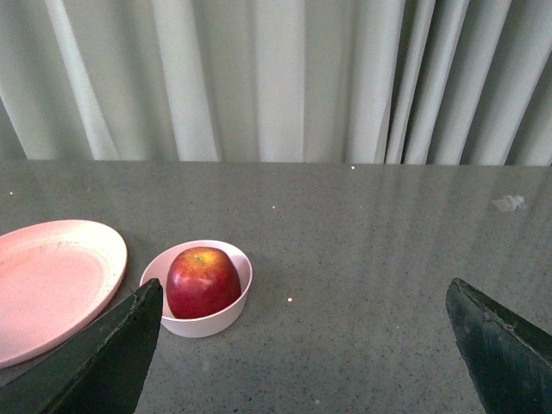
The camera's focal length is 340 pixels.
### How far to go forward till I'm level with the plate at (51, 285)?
24.6 cm

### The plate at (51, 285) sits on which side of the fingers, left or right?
Left

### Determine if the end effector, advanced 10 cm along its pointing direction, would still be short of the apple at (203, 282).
Yes

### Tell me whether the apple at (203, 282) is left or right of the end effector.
Left

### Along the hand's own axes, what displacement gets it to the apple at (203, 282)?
Left 8.1 cm, then down 16.1 cm, then forward 18.3 cm

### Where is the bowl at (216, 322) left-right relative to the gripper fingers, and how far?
Left 7.0 cm

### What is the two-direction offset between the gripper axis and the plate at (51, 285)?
Left 29.1 cm, then down 22.5 cm

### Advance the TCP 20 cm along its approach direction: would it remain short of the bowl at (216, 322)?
No

